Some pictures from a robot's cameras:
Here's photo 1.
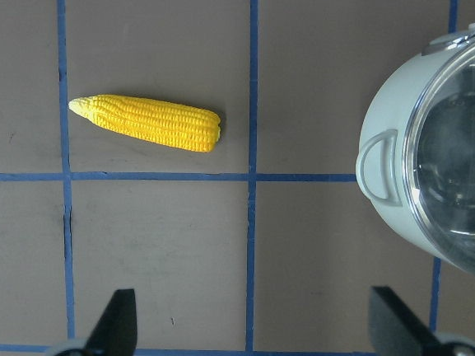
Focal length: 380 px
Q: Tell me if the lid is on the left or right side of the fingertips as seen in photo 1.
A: right
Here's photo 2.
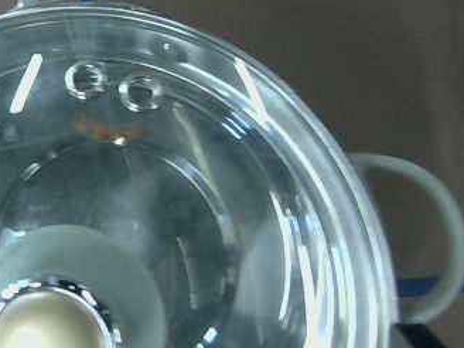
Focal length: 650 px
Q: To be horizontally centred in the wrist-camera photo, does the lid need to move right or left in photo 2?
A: right
